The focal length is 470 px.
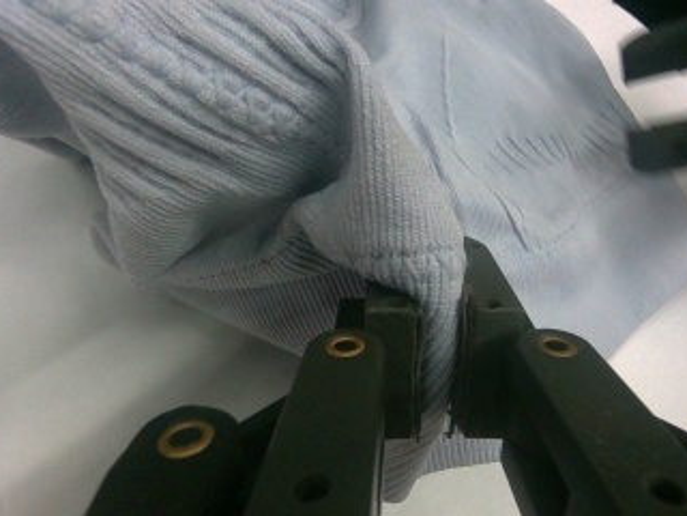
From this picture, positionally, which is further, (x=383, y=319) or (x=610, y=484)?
(x=383, y=319)

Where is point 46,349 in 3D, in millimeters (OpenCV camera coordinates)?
(-84, 26, 139)

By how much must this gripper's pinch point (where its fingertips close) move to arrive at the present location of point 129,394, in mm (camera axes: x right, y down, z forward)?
(-79, 31, 26)

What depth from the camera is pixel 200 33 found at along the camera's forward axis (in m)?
0.086

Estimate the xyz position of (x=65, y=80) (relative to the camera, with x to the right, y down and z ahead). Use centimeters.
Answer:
(-4.9, -3.1, 8.5)

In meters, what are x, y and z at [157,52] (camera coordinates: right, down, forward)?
(-0.033, -0.037, 0.086)

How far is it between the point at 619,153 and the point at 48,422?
0.257 meters

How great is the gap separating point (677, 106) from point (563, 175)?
16.3 cm

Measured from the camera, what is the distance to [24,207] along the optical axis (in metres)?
0.158

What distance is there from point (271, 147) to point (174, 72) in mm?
22

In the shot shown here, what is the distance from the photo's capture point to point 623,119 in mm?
230

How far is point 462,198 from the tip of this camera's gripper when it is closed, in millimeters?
85

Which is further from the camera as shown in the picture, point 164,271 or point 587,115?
point 587,115

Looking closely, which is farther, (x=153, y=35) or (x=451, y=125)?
(x=451, y=125)

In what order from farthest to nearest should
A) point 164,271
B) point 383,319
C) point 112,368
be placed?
1. point 112,368
2. point 164,271
3. point 383,319

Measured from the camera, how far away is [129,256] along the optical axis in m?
0.110

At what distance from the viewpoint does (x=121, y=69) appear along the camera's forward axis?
86 millimetres

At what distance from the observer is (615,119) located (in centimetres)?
23.0

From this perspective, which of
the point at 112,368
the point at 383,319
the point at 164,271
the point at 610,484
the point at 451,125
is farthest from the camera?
the point at 451,125

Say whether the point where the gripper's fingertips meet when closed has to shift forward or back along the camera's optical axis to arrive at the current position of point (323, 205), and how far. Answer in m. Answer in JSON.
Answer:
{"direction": "back", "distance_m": 0.021}

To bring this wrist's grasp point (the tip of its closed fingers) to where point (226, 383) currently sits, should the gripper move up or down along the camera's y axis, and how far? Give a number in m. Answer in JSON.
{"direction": "down", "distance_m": 0.031}

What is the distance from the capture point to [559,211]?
20.5 centimetres

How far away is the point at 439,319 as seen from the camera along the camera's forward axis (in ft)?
0.278

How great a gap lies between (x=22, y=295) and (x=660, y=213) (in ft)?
0.870

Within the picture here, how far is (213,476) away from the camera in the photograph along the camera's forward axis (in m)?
0.055

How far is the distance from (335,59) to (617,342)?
0.560 ft

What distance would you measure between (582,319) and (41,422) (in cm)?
19.2
